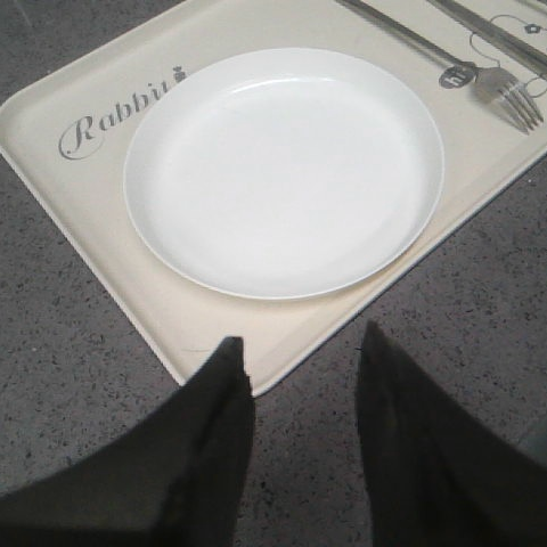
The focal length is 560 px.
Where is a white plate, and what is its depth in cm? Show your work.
Pixel: (284, 171)
Opposite edges: (124, 173), (442, 173)
Size in pixels = 442 - 124 = 318 px
True size ≈ 18.2 cm
Depth = focal length · true size / size in pixels = 560 · 18.2 / 318 = 32.1 cm
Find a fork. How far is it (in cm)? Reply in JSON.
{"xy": [497, 86], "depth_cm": 34.9}
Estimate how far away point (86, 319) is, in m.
0.30
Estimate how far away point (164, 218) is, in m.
0.32
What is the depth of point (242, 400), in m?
0.11
